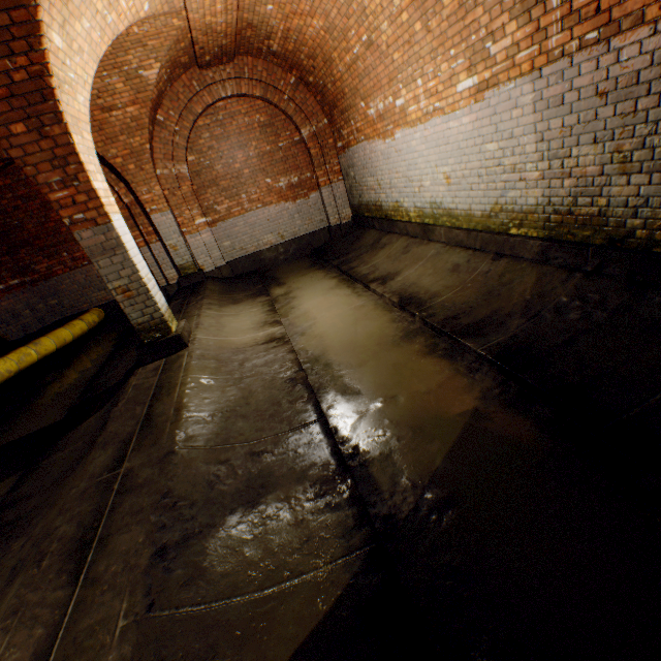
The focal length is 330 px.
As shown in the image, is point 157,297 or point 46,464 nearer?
point 46,464

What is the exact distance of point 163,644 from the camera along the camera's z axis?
156 cm

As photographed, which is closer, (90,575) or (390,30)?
(90,575)

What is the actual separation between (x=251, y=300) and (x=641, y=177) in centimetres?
605

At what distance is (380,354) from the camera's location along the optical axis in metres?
3.99

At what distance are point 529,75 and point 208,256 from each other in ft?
25.1

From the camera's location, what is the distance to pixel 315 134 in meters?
8.57

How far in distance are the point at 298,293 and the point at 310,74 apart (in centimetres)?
492

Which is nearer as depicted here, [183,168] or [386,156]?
[386,156]

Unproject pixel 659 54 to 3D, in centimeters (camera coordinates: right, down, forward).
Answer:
(233, -196, 234)

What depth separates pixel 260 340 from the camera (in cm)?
500

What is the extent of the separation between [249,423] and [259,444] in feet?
1.11

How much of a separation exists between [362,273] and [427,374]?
349cm

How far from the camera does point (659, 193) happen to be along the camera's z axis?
2.66 m

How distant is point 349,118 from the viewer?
7254 mm

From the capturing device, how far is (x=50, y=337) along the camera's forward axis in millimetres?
7387

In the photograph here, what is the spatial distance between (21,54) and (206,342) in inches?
135

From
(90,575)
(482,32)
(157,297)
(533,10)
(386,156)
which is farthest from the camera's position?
(386,156)

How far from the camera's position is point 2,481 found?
12.8 ft

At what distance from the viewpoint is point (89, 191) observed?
3795mm

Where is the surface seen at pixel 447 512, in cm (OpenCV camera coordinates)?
(76, 117, 213)

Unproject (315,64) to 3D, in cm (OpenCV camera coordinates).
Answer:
(-31, -548, 680)

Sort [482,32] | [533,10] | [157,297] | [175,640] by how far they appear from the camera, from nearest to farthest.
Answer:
[175,640] → [533,10] → [482,32] → [157,297]
